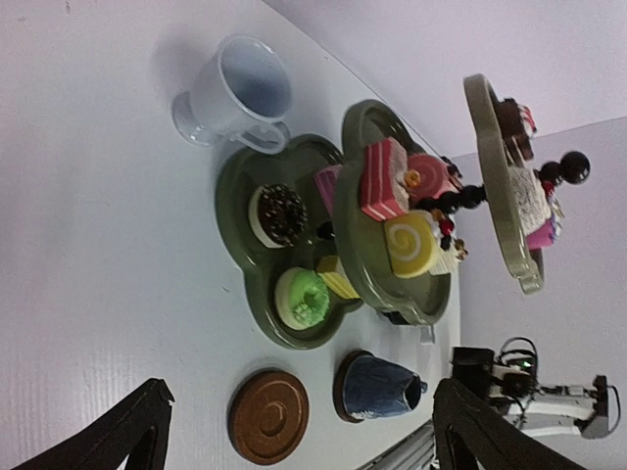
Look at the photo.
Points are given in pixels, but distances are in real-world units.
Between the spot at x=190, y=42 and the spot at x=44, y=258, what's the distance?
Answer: 275 mm.
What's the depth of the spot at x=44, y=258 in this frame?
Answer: 194 mm.
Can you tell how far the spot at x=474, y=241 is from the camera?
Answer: 924 mm.
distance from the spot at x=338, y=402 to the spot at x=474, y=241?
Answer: 730 mm.
